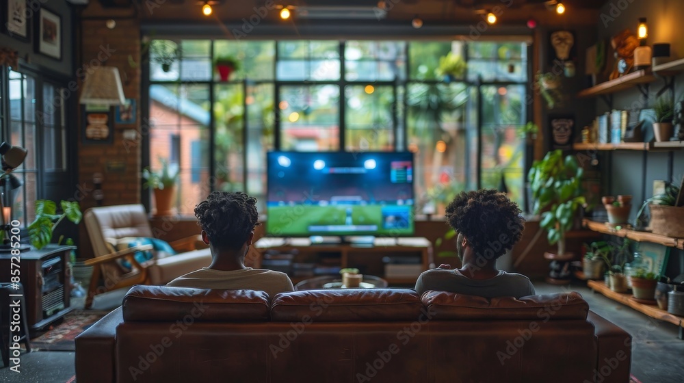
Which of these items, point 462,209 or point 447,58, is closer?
point 462,209

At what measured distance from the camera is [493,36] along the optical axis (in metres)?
5.88

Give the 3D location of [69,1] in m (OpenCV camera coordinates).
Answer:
(-2.60, -1.81, 5.54)

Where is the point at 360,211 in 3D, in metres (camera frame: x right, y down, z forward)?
(0.17, 0.19, 5.41)

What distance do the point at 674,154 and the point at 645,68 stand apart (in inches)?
27.6

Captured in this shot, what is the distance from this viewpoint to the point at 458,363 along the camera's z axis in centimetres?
198

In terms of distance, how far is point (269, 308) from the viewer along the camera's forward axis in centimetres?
207

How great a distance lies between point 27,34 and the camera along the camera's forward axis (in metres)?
4.65

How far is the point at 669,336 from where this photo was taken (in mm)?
3895

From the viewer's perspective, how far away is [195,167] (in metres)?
6.21

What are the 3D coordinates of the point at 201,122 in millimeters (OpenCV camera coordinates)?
(-1505, -743, 6215)

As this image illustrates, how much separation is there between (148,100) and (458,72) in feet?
10.7

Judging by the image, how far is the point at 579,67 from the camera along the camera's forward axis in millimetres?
5949

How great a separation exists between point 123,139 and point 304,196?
2.01 m

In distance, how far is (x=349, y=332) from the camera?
1.99 m

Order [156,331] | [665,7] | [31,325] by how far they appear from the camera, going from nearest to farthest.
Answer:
[156,331] → [31,325] → [665,7]

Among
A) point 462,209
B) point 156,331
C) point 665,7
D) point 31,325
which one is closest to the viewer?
point 156,331

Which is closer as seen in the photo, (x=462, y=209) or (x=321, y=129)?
(x=462, y=209)

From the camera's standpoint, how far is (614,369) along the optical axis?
2014 millimetres

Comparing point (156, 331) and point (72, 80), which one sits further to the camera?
point (72, 80)

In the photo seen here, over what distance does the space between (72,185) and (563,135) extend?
4.96 metres

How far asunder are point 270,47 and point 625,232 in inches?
152

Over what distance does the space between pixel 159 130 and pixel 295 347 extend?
4.66 m
